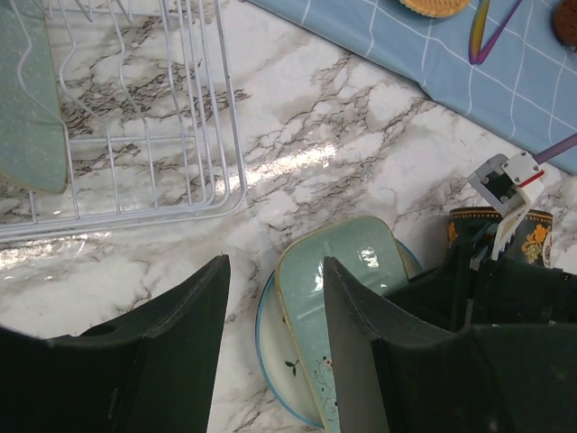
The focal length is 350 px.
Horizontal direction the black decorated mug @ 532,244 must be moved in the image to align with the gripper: left.
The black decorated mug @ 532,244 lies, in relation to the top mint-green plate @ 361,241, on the right side of it in the image.
